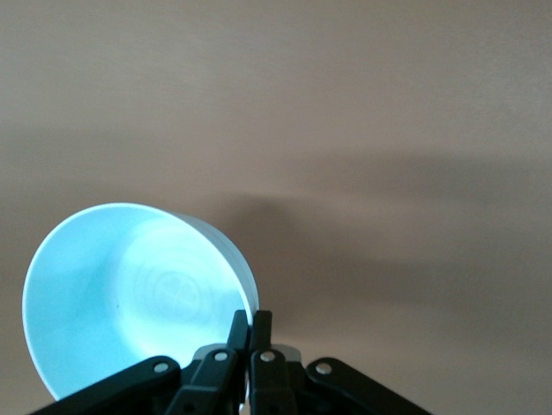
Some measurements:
Check if the spot at 306,345 is closer to camera than the blue bowl at 125,294. True or false? -> false
Guess how far the spot at 68,94 is from the lens. [millimeters] A rough figure will do. -> about 257 mm
What's the distance from my viewpoint to the spot at 414,381 in millimeters? A rough figure will do. -> about 286 mm
